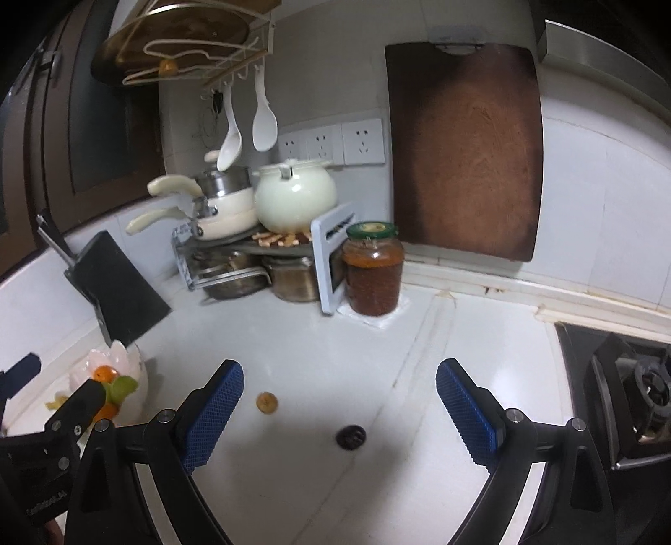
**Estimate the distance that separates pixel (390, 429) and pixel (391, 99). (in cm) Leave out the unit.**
49.4

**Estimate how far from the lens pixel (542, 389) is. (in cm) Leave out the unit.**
24.4

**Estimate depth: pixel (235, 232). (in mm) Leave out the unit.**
482

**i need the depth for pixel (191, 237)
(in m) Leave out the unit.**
0.532

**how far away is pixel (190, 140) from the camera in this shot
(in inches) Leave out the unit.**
20.0

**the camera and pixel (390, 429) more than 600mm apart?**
no

